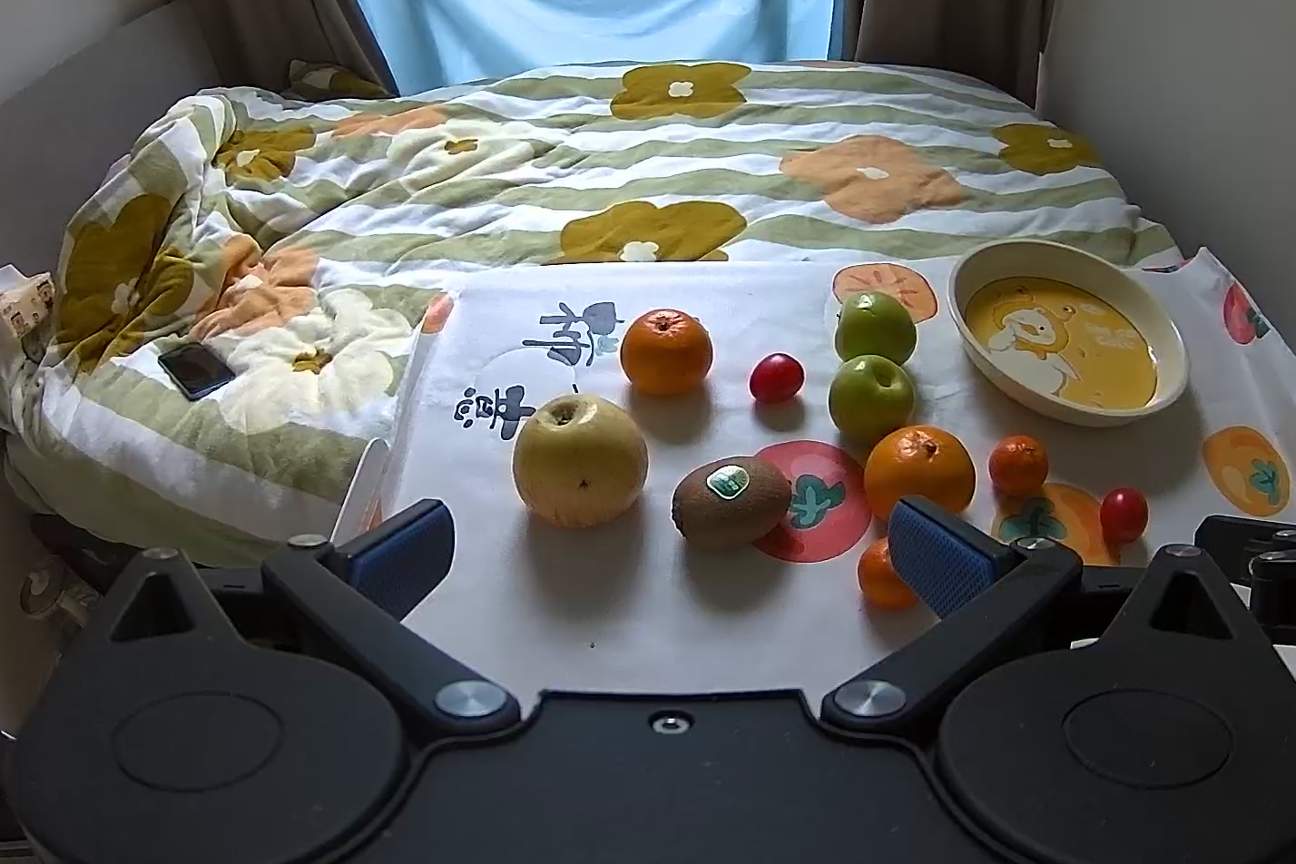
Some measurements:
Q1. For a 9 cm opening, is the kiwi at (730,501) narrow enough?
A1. yes

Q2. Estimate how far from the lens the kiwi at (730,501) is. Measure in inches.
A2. 13.1 in

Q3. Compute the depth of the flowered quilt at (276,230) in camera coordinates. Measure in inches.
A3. 39.0 in

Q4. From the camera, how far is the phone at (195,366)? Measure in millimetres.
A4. 758 mm

